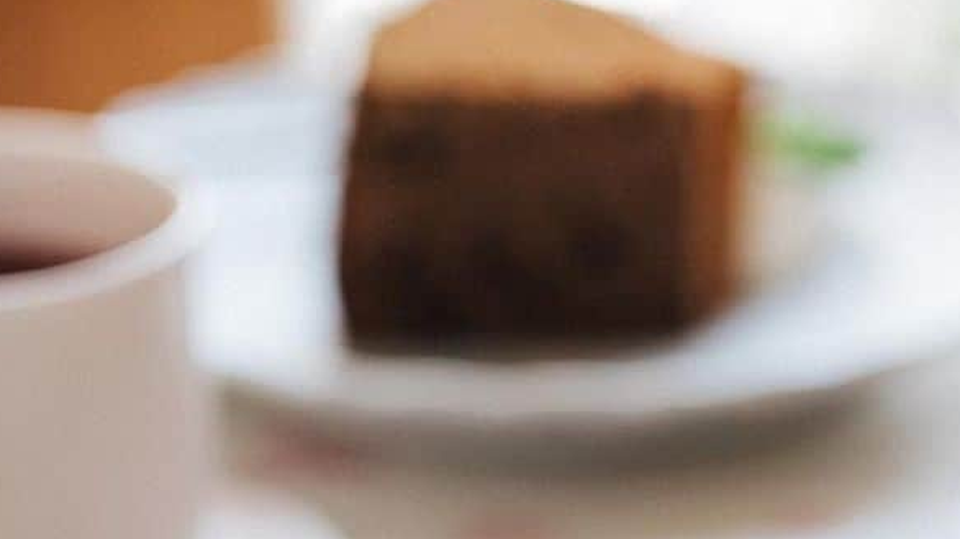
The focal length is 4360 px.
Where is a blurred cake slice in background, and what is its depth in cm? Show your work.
Position in the image: (538, 174)
Endpoints: (348, 182), (741, 169)
Apparent span = √((741 - 348)² + (182 - 169)²) = 393 px
True span ≈ 9.3 cm
Depth = focal length × true span / apparent span = 4360 × 9.3 / 393 = 103.2 cm
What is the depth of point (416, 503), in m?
0.967
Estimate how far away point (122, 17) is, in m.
1.300
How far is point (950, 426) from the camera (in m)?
1.002
